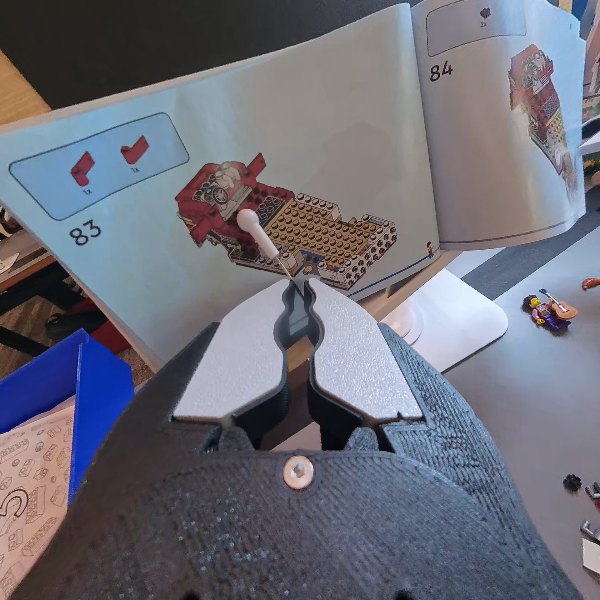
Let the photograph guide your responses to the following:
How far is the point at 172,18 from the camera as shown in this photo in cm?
9.3

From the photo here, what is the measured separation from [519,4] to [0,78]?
0.223m

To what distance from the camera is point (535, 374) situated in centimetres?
24.8

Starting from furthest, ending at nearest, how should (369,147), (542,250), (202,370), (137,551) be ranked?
(542,250) > (369,147) > (202,370) > (137,551)

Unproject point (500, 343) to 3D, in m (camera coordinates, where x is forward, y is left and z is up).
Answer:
(0.275, -0.219, -0.048)

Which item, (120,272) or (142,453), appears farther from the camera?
(120,272)

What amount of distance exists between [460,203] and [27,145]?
7.99 inches

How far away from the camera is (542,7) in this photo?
132mm

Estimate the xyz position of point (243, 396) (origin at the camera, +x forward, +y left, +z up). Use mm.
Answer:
(69, 15, -26)

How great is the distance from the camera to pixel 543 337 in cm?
26.6

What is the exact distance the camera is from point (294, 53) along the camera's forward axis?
0.107 m

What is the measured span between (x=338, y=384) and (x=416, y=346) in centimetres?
26.1

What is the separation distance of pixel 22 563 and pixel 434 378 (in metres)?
0.415

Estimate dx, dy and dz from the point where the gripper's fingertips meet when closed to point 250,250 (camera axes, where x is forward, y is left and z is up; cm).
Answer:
(-1.6, 2.5, 1.6)

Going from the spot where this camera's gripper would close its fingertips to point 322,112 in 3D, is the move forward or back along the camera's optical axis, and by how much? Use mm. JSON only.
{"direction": "back", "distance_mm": 26}

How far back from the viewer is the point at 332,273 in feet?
0.481

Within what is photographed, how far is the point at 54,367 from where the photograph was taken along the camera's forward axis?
365 millimetres

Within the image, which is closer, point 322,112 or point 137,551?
point 137,551

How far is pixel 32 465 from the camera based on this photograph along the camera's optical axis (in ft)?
0.938

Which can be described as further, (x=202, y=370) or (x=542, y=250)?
(x=542, y=250)

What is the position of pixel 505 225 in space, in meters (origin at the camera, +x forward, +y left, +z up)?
(0.151, -0.123, 0.045)

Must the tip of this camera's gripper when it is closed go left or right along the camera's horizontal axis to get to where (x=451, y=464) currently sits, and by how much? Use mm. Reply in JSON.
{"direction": "right", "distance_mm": 33}

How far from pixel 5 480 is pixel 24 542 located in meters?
0.072

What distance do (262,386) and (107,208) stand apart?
9.7 centimetres

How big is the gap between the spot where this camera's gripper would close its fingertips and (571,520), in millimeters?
269

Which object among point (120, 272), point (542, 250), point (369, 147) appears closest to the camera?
point (120, 272)

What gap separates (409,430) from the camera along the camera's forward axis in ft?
0.202
